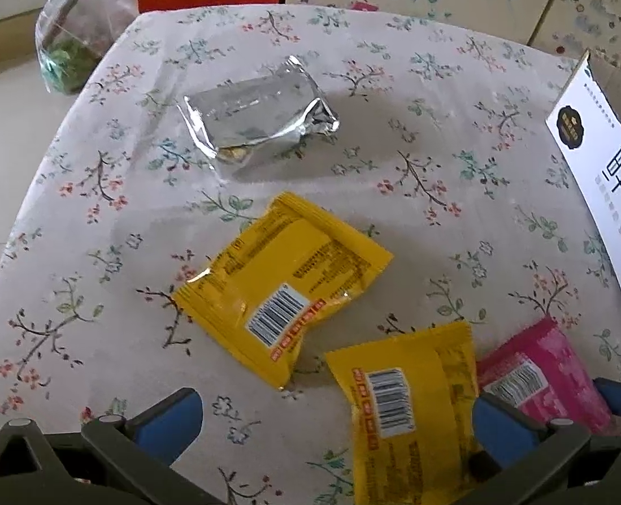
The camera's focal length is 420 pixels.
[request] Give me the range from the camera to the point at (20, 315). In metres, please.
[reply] About 0.188 m.
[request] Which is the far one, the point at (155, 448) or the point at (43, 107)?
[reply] The point at (43, 107).
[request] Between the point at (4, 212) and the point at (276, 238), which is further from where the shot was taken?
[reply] The point at (4, 212).
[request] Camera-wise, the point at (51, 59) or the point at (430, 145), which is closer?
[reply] The point at (430, 145).
